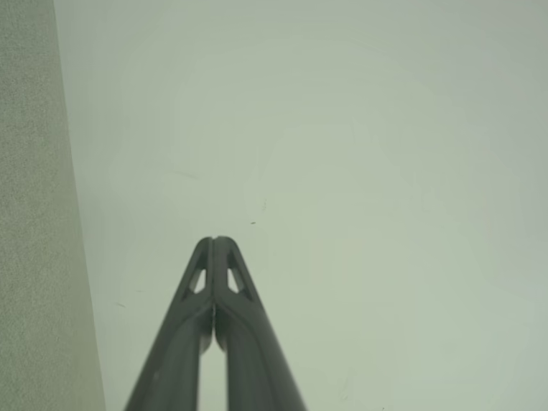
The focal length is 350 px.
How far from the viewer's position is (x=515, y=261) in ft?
2.191

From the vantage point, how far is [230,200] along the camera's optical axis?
568mm

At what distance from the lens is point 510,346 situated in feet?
2.451

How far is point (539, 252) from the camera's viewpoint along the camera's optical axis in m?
0.661

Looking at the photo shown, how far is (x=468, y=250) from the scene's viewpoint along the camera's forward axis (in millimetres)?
652

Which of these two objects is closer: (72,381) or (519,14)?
(72,381)

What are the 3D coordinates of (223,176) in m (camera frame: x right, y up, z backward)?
(-0.080, 0.046, -0.549)

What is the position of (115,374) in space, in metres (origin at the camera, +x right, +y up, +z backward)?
(-0.332, -0.361, -0.687)

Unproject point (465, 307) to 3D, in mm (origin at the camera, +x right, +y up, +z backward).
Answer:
(346, -187, -704)

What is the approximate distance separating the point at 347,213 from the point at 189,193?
0.856ft

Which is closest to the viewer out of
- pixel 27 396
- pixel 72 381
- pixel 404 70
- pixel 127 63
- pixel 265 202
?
pixel 27 396

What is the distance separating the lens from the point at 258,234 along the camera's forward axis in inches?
23.71

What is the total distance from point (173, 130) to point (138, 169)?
0.084 metres

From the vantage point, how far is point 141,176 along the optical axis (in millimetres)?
526

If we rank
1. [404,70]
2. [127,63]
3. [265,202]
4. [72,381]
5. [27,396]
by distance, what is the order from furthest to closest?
1. [265,202]
2. [404,70]
3. [127,63]
4. [72,381]
5. [27,396]

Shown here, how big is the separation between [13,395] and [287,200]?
45.3 cm

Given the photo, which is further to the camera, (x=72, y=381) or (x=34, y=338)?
(x=72, y=381)

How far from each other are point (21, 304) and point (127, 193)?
35.6cm

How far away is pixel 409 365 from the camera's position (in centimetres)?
74.6

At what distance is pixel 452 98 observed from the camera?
53.8cm

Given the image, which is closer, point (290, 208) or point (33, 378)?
point (33, 378)

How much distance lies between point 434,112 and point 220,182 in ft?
1.064

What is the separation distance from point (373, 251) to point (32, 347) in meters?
0.539
